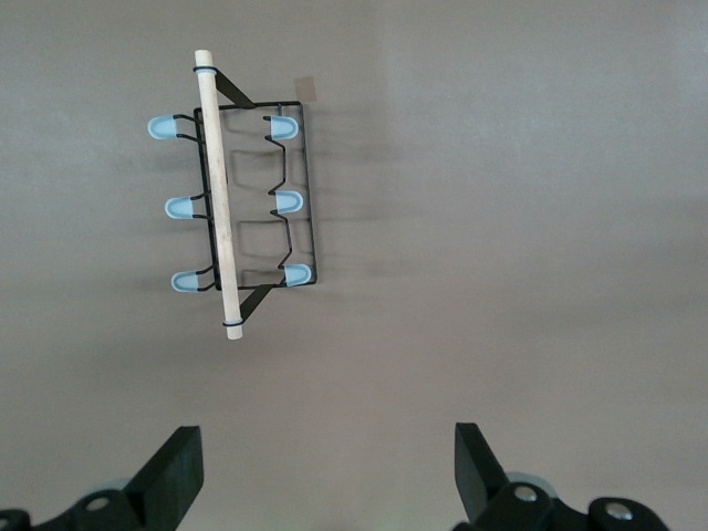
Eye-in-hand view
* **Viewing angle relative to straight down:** 10°
